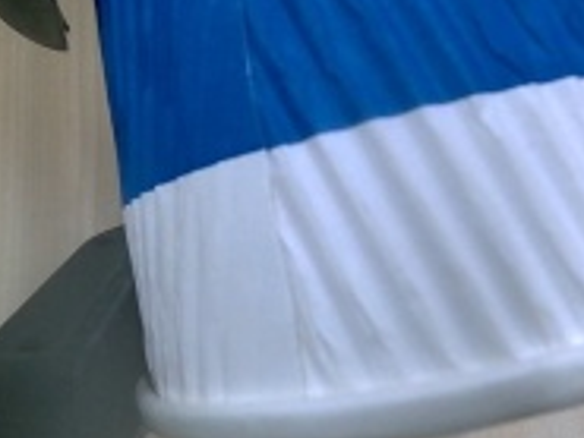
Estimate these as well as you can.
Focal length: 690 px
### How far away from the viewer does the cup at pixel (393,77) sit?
6.8 centimetres

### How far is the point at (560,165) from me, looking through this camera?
6.7 centimetres

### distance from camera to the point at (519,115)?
6.7 centimetres

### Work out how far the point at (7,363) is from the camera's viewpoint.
7.0 centimetres

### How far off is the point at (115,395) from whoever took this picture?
7.7 centimetres

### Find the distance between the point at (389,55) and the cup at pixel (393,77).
0.2 centimetres

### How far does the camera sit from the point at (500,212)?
6.7 centimetres

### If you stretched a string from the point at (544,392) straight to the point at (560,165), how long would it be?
2.3 centimetres

